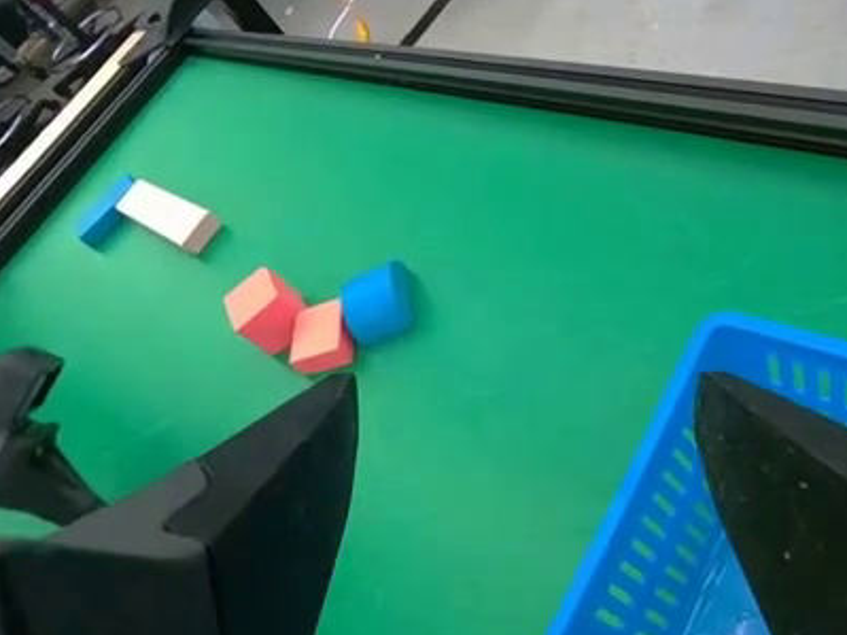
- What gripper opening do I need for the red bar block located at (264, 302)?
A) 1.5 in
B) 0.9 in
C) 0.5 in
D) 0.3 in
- A
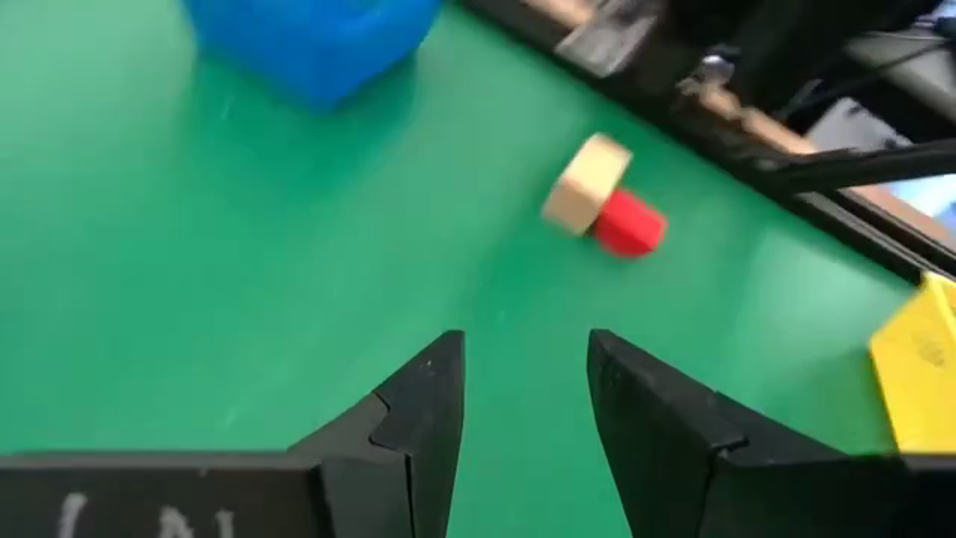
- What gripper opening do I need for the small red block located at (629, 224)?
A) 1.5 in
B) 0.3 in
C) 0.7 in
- A
